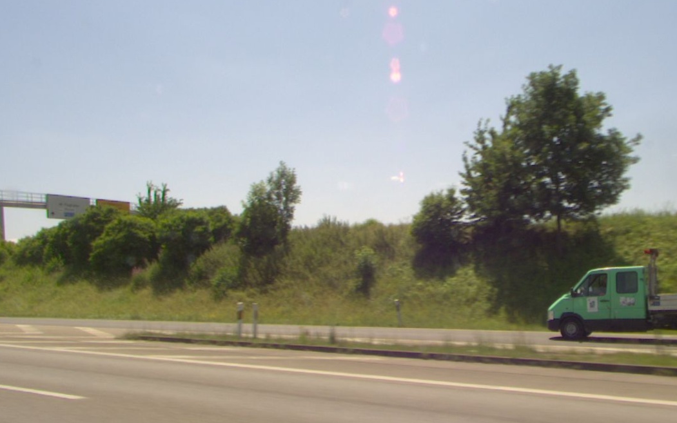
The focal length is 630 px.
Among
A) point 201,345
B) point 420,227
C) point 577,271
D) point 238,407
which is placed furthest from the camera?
point 420,227

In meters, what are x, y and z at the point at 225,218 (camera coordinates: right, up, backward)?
(-7.44, -0.50, -43.85)

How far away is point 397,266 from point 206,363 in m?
20.2

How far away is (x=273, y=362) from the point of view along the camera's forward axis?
12697 millimetres

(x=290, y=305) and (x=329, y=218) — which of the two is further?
(x=329, y=218)

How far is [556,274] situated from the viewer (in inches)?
1073

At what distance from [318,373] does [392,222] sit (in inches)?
1033

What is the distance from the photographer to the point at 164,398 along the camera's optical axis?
8652 millimetres

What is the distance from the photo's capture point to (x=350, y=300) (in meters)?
31.1

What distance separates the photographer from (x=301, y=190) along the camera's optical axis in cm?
4000

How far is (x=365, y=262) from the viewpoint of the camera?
3240 centimetres

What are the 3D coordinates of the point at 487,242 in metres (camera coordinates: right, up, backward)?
(7.59, -1.46, -31.64)

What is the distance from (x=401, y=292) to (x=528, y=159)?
8.30m

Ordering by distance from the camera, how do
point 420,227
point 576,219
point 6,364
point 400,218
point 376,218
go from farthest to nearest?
point 376,218, point 400,218, point 420,227, point 576,219, point 6,364

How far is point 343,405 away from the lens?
7.97m

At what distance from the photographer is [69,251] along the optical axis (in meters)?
51.8

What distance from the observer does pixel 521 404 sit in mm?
7866

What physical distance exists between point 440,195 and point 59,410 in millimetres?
26238

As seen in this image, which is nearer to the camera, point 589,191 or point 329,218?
point 589,191

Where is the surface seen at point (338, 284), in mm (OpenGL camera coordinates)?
(23, -3670, -32955)

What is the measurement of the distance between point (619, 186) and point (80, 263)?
38.8 m

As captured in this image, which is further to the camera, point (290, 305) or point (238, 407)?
point (290, 305)

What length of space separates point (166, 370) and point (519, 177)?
23.0 metres
